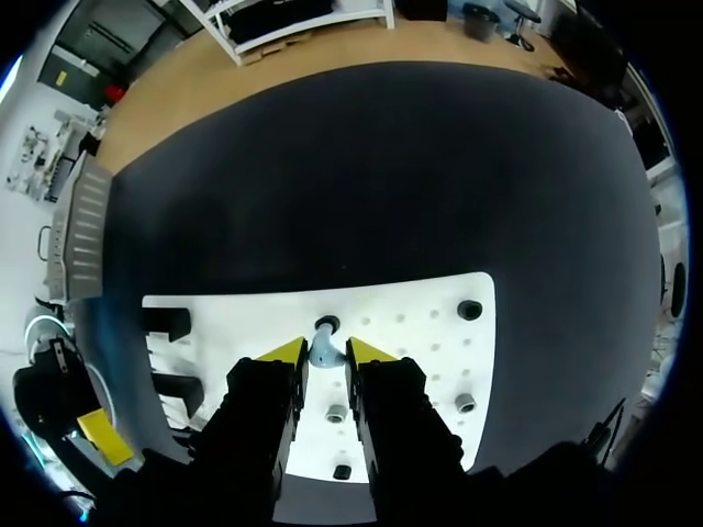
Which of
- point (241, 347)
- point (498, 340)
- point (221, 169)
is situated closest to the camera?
point (498, 340)

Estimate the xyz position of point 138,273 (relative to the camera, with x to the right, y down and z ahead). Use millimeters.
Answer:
(-218, 19, 188)

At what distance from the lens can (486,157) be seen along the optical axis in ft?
0.410

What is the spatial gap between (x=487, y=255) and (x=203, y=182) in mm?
225

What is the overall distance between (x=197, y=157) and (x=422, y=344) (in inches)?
9.59

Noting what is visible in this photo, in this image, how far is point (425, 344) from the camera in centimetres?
12.1

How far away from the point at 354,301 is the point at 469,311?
0.218 feet

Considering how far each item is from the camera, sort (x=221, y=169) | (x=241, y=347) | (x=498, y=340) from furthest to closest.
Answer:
(x=221, y=169), (x=241, y=347), (x=498, y=340)

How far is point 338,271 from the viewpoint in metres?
0.140

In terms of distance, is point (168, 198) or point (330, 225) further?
point (168, 198)

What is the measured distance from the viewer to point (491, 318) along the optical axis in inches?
4.48

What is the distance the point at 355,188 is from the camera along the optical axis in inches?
5.63

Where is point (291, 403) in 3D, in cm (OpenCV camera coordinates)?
(-1.5, 5.0, 6.6)

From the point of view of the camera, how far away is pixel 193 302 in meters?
0.159

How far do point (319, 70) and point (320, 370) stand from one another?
252mm

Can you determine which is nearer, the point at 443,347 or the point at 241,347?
the point at 443,347

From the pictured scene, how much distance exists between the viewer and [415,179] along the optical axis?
135 mm

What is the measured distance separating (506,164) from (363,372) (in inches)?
6.27

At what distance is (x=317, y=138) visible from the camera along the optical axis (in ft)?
0.502

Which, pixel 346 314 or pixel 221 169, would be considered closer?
pixel 346 314

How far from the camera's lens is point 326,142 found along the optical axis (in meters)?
0.151

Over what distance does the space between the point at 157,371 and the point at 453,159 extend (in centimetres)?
32.2

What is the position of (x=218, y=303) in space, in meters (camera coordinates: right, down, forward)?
(-0.087, 0.034, 0.153)
